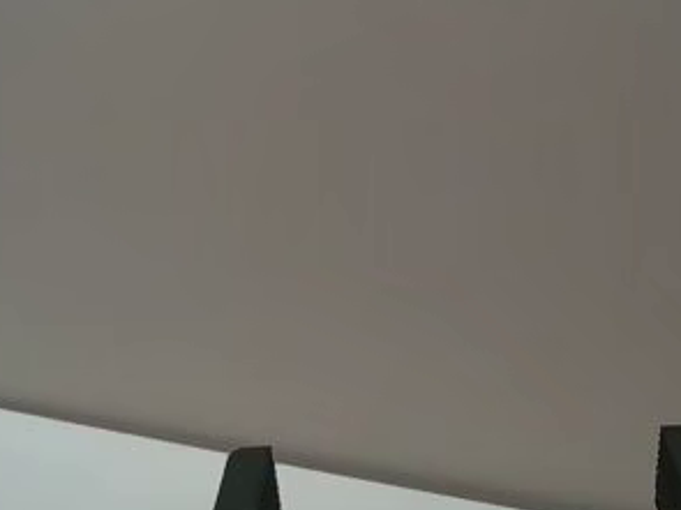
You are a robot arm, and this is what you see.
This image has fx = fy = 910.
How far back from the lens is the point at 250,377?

From where the picture was taken, the point at 250,377 is about 46.3 cm away.

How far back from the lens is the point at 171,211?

From where the picture was taken, the point at 171,211 is about 44.3 cm away.

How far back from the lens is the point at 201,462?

From where the picture was taken, the point at 201,462 is about 47.3 cm away.

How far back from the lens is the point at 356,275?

From where the picture was taken, the point at 356,275 is about 42.0 cm away.

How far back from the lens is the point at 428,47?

From where the picture was taken, the point at 428,47 is about 36.7 cm away.

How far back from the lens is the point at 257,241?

From where the picture was taken, the point at 257,241 is about 43.2 cm away.

